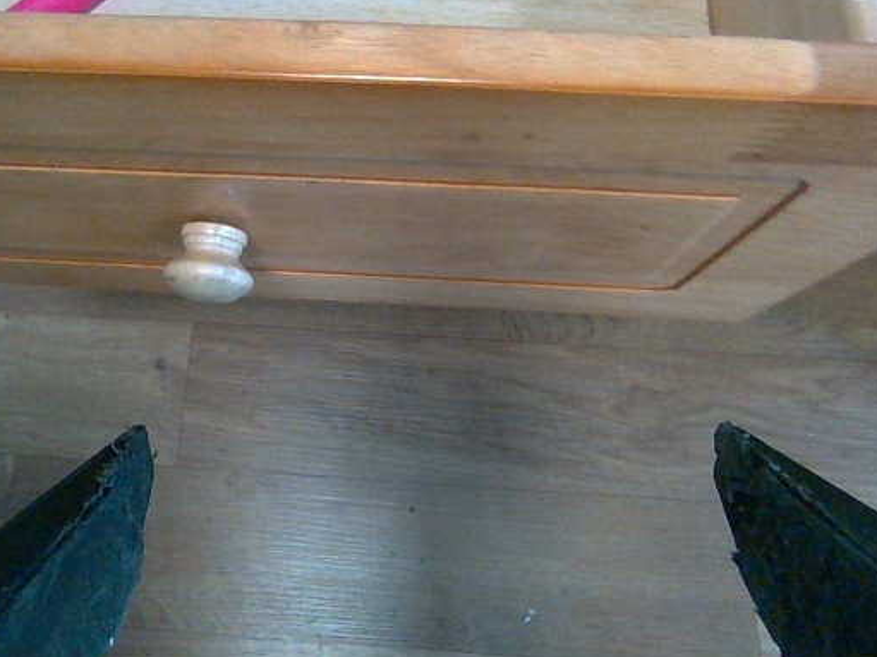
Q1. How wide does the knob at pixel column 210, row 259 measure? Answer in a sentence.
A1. I'd put it at 2.0 cm.

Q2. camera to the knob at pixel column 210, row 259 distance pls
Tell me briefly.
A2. Approximately 18.8 cm.

